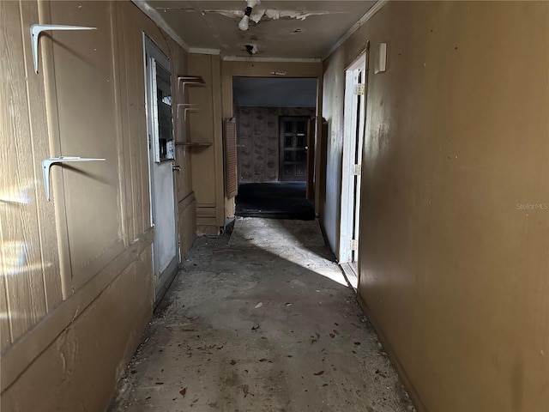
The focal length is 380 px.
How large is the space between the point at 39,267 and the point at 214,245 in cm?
336

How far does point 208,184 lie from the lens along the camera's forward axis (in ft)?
16.1

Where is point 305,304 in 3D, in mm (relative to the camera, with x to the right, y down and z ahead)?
(245, 770, 2990)

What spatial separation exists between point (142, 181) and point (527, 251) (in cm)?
212

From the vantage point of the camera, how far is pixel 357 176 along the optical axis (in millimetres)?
3654

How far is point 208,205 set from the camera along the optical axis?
495 centimetres

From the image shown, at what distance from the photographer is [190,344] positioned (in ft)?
7.81

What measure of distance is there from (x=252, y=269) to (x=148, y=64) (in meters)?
2.05

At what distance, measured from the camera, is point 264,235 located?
4.86 m

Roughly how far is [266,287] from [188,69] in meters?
2.81

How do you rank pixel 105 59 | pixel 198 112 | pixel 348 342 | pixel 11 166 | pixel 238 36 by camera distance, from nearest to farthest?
pixel 11 166, pixel 105 59, pixel 348 342, pixel 238 36, pixel 198 112

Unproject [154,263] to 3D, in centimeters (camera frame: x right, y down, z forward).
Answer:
(-89, 43, 284)

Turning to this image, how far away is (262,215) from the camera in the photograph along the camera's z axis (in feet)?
17.9

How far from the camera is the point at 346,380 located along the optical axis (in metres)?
2.04

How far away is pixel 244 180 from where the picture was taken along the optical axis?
32.6ft

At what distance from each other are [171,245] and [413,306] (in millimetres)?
2282

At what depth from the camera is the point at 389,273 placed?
226cm

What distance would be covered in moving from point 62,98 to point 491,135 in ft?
4.84

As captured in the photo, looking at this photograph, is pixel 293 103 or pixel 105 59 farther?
pixel 293 103

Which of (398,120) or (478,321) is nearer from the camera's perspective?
(478,321)

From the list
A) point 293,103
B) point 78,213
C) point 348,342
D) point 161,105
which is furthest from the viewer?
point 293,103

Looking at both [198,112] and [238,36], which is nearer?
[238,36]

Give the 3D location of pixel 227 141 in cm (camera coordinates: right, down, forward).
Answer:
(-60, -83, 490)
